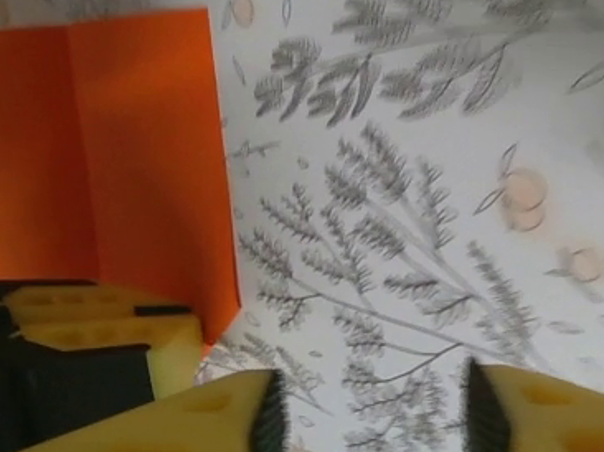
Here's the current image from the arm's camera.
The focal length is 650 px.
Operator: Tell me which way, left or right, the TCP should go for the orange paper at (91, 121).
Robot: left
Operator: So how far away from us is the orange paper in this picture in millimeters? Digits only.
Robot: 260
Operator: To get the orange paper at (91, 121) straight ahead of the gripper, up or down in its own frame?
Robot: down
